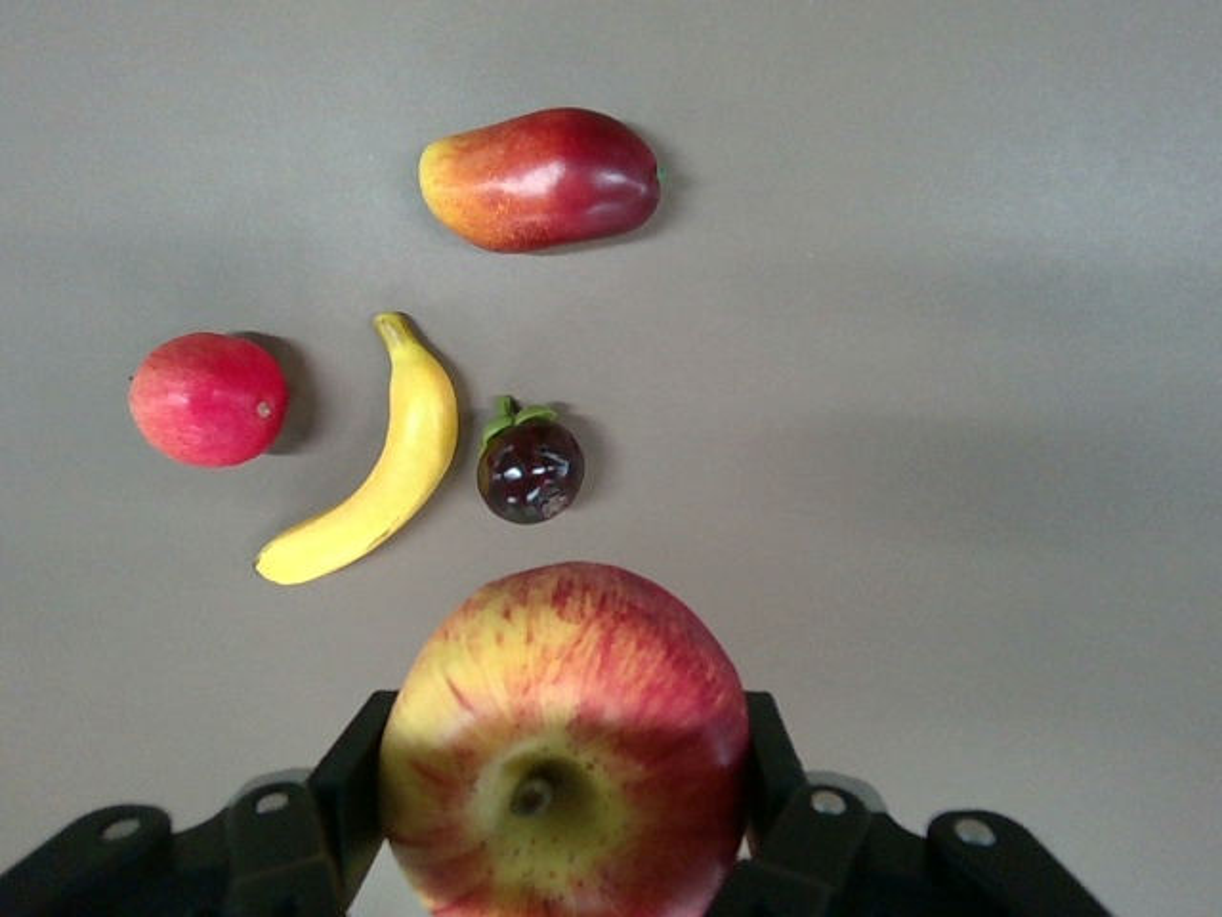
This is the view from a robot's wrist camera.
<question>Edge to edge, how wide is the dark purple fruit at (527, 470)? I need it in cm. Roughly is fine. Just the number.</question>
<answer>6</answer>
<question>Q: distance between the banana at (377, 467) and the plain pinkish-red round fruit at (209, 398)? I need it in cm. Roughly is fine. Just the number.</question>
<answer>9</answer>
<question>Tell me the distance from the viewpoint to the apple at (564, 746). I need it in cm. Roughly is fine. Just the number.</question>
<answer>12</answer>
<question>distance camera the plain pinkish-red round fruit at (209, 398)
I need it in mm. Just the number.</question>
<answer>394</answer>
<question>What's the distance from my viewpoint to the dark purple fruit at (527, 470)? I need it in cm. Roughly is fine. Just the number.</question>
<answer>40</answer>
